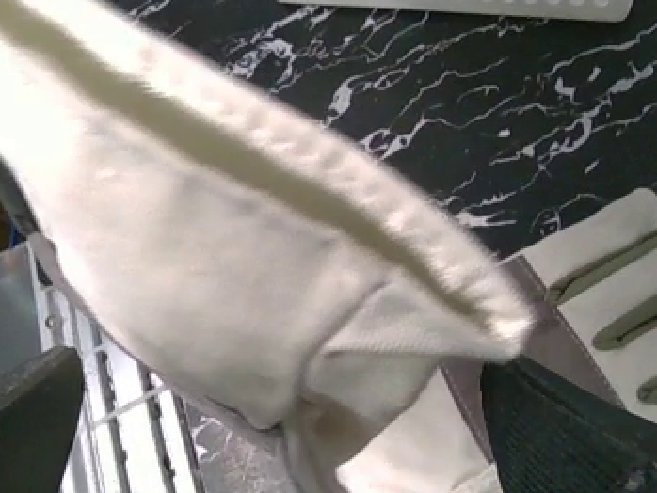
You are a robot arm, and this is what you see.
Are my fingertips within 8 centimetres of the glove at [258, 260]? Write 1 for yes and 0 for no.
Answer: 1
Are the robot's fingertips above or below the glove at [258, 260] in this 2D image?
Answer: below
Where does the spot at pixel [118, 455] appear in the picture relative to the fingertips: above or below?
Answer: below
